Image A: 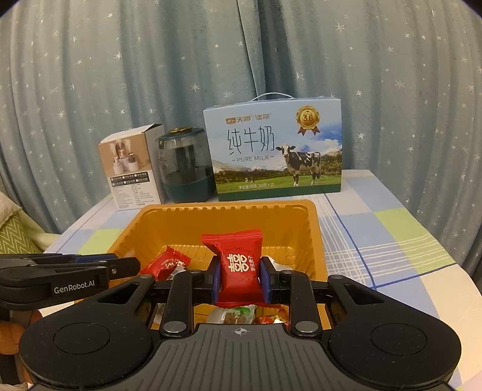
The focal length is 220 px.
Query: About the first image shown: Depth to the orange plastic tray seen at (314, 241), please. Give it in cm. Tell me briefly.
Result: Depth: 24.0 centimetres.
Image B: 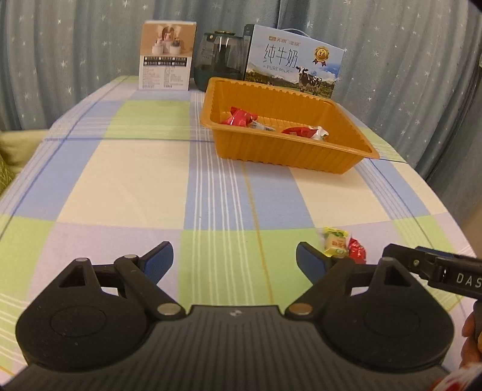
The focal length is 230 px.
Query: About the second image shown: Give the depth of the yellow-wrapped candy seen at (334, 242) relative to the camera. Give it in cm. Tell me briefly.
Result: Roughly 22.1 centimetres.
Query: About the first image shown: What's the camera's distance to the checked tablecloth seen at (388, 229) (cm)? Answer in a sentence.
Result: That's 32.8 centimetres.
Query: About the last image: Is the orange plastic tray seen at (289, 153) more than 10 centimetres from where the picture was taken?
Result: yes
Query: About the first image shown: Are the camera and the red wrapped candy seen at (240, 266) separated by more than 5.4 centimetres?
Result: yes
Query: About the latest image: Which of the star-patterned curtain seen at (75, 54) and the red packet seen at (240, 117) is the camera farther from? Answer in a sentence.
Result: The farther one is the star-patterned curtain.
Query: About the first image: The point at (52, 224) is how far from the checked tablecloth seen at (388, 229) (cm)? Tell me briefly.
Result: Just about 143.3 centimetres.
